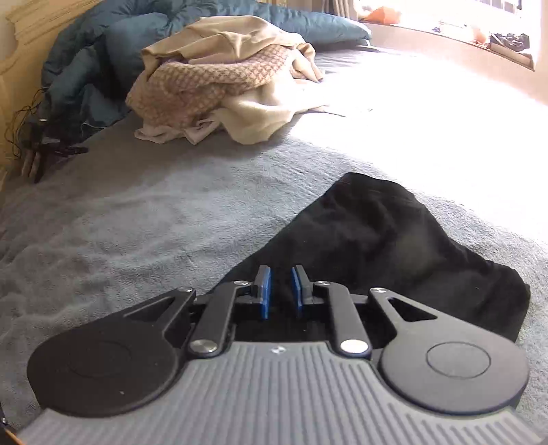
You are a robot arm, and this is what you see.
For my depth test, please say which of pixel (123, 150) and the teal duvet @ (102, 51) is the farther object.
The teal duvet @ (102, 51)

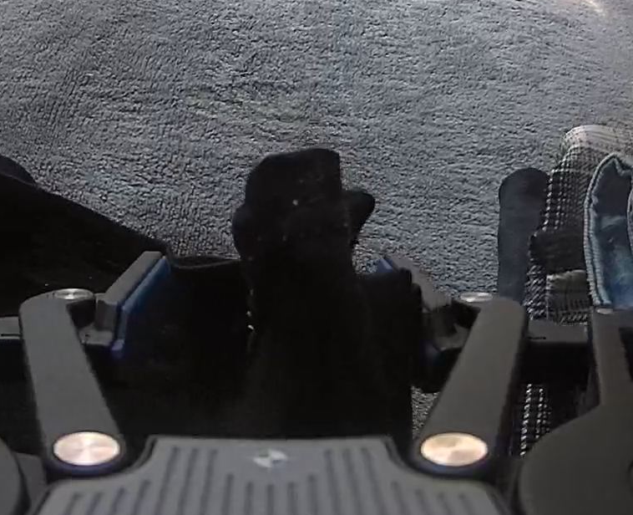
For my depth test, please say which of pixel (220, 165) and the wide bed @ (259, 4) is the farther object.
The wide bed @ (259, 4)

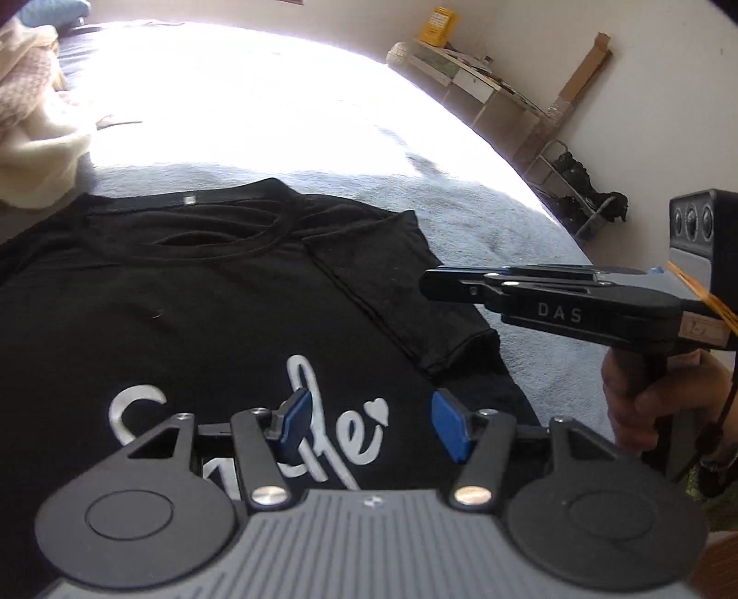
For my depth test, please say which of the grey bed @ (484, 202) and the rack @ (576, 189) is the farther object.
The rack

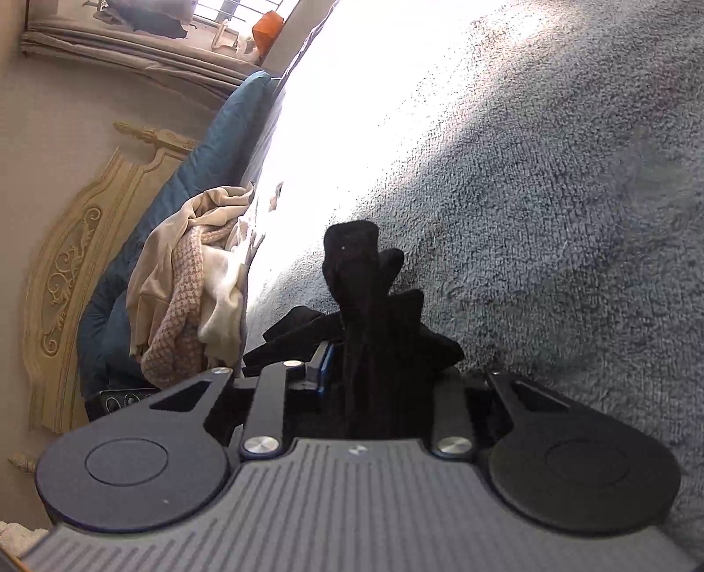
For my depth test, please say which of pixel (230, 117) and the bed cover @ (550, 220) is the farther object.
Pixel (230, 117)

